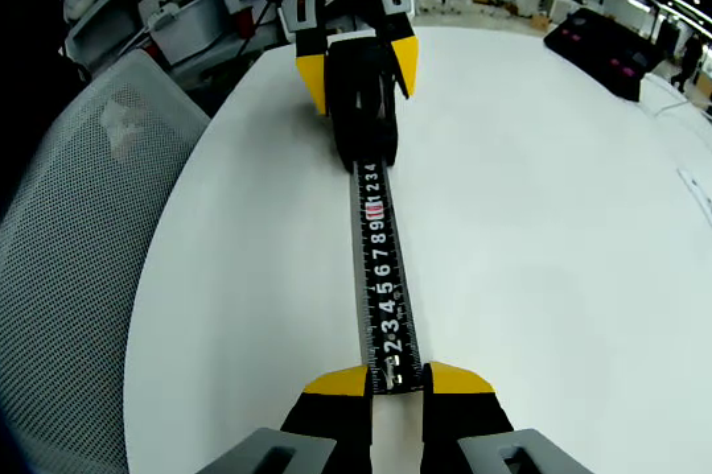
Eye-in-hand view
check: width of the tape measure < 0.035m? yes
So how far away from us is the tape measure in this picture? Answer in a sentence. The tape measure sits about 0.116m away.
